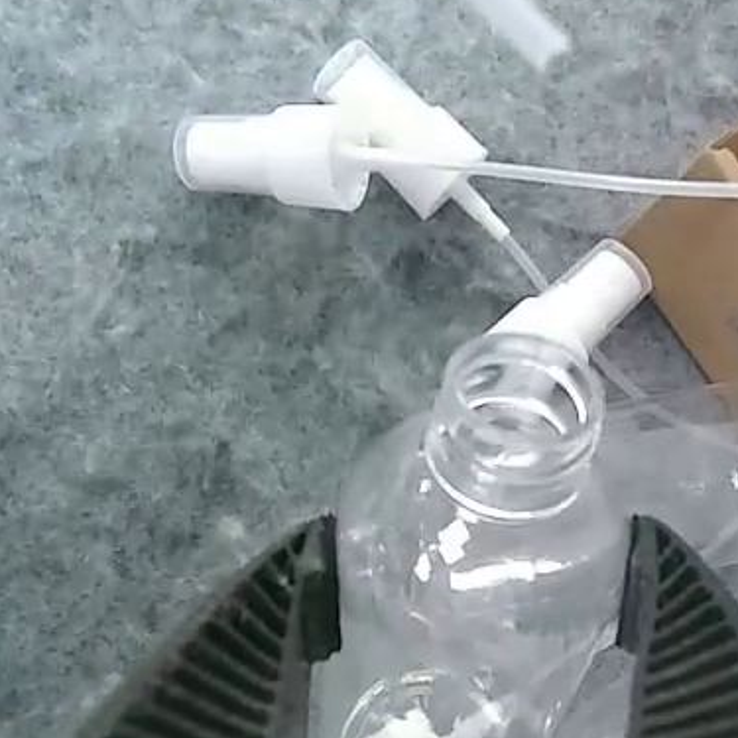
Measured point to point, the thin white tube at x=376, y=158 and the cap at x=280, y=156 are 2.1 centimetres apart.
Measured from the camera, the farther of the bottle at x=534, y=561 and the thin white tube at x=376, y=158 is the thin white tube.
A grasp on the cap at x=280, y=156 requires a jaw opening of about 1.8 centimetres.
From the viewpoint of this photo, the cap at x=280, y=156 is 19.5 centimetres away.
